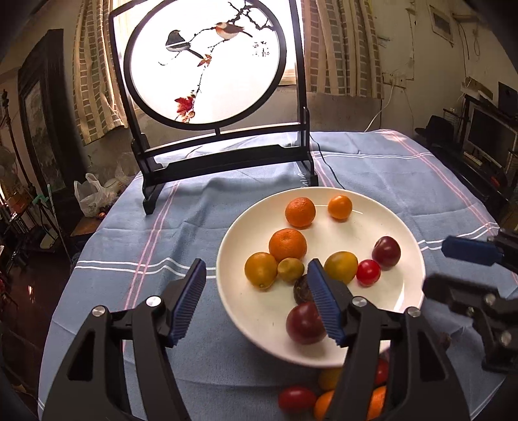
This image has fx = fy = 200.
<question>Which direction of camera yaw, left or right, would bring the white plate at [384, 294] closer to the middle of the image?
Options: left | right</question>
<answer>right</answer>
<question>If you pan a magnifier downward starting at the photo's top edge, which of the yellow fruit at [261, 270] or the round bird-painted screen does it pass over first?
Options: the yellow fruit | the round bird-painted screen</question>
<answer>the round bird-painted screen</answer>
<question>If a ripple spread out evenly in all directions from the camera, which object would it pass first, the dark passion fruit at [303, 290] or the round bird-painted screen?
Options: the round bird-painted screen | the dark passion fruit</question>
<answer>the dark passion fruit</answer>
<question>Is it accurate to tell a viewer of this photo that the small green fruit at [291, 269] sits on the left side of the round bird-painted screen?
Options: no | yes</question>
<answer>no</answer>
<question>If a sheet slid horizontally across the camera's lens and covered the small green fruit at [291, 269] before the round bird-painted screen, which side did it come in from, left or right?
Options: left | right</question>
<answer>right</answer>
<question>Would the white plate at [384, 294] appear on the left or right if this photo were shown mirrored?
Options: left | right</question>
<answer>left</answer>
